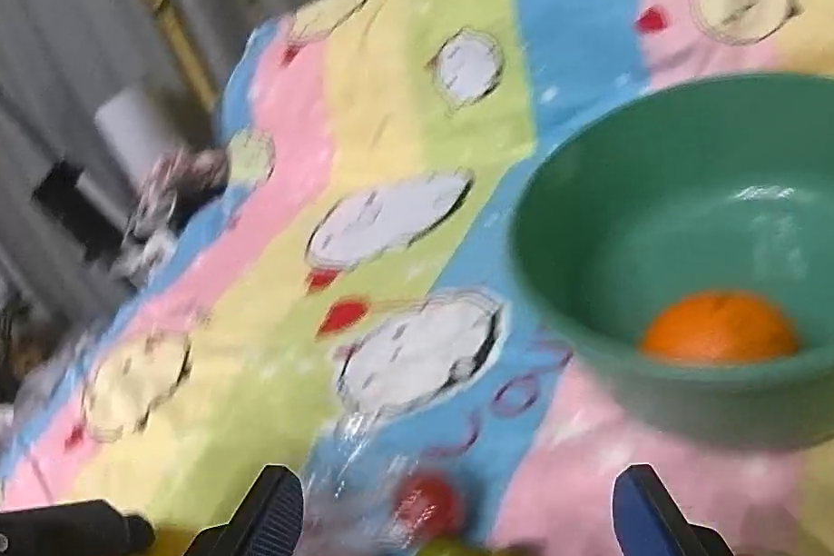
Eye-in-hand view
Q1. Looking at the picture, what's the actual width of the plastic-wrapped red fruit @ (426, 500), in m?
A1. Approximately 0.029 metres.

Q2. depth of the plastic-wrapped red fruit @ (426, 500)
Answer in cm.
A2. Around 21.6 centimetres.

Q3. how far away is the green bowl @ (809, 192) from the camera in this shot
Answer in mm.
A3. The green bowl @ (809, 192) sits about 261 millimetres away.

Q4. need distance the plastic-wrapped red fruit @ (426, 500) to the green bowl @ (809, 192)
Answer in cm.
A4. It's about 25.7 centimetres.

